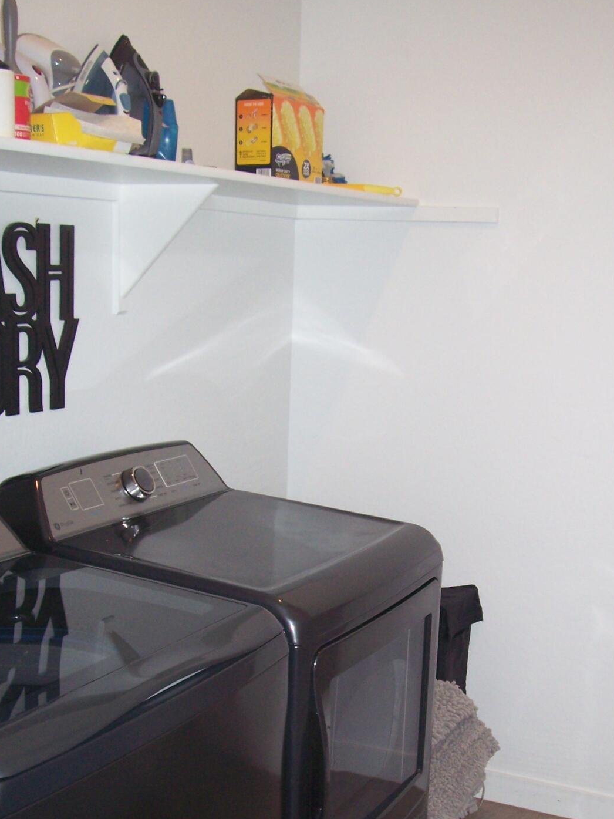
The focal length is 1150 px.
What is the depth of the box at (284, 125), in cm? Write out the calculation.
Edges: (278, 83), (279, 177)
Physical span across the view ≈ 20.8 cm
Span in pixels = √((279 - 278)² + (177 - 83)²) = 94 px
Depth = focal length × physical span / span in pixels = 1150 × 20.8 / 94 = 254.5 cm
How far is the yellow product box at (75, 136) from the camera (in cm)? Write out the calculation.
Edges: (30, 128), (115, 141)
Physical span across the view ≈ 14.6 cm
Span in pixels = √((115 - 30)² + (141 - 128)²) = 86 px
Depth = focal length × physical span / span in pixels = 1150 × 14.6 / 86 = 195.2 cm
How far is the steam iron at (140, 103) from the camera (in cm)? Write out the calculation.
Edges: (126, 36), (153, 157)
Physical span across the view ≈ 24.3 cm
Span in pixels = √((153 - 126)² + (157 - 36)²) = 124 px
Depth = focal length × physical span / span in pixels = 1150 × 24.3 / 124 = 225.4 cm
